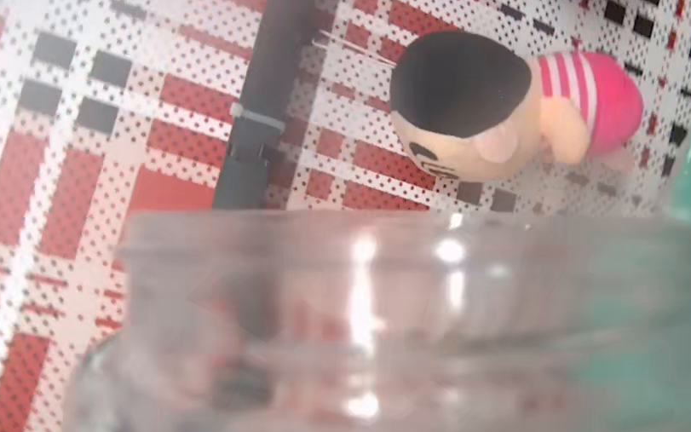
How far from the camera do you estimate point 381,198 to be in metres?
0.455

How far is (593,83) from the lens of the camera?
36.7cm

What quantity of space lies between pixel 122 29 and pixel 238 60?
78 millimetres

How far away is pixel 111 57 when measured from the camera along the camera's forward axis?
1.339ft

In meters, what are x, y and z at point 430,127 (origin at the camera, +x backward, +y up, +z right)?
(-0.360, 0.053, 0.056)

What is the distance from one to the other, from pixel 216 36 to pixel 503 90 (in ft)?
0.682

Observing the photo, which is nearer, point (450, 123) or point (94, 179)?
point (450, 123)

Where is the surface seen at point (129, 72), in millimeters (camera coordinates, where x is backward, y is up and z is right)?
(-411, 93, -144)

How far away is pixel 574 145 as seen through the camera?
1.171 feet

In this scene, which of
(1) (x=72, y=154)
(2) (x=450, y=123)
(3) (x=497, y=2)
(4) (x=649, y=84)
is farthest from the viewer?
(4) (x=649, y=84)

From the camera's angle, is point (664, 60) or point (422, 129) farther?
point (664, 60)

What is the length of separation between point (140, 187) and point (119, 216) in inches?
0.86

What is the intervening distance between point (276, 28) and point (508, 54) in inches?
6.10

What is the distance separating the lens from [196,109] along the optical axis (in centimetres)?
42.0

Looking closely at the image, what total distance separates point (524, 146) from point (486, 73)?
51 mm

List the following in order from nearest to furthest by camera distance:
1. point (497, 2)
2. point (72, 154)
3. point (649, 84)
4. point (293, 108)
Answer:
point (72, 154) < point (293, 108) < point (497, 2) < point (649, 84)

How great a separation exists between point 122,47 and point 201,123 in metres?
0.069

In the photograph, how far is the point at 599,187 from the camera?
0.501m

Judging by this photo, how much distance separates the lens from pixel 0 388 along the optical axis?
398 millimetres

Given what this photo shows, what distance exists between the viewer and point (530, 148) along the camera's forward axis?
37.0cm

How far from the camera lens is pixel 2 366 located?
15.66 inches

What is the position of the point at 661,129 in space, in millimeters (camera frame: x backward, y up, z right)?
(-512, 77, 301)

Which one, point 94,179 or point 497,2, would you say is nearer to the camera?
point 94,179
